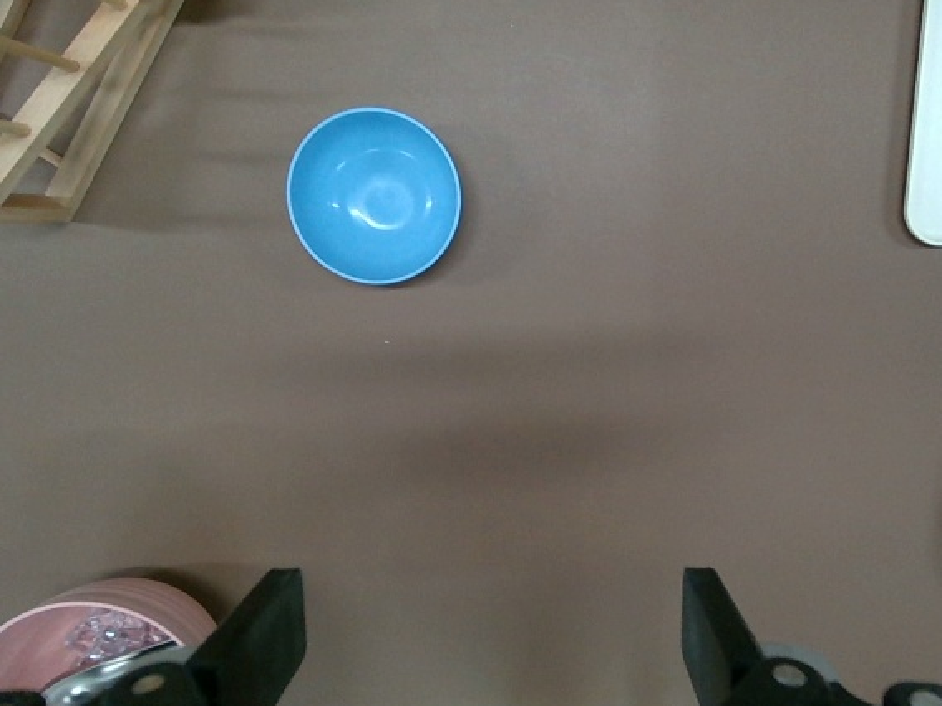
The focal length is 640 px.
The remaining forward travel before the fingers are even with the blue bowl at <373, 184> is 38.3 cm.
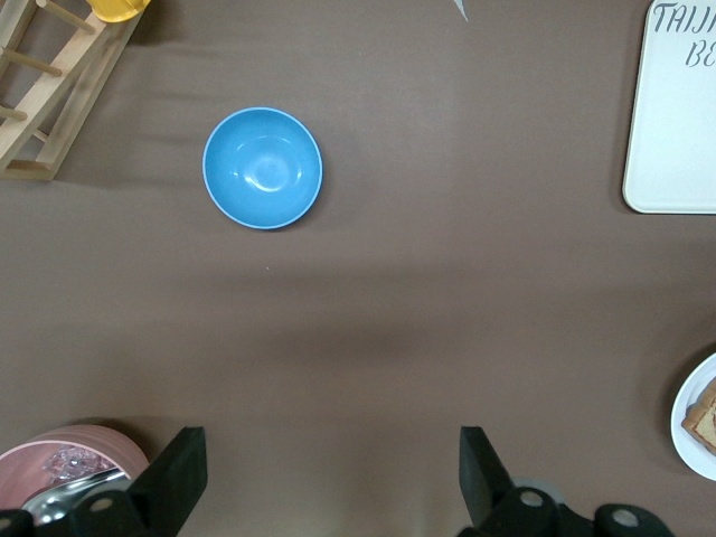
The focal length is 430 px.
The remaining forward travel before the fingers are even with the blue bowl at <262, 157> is 37.4 cm.
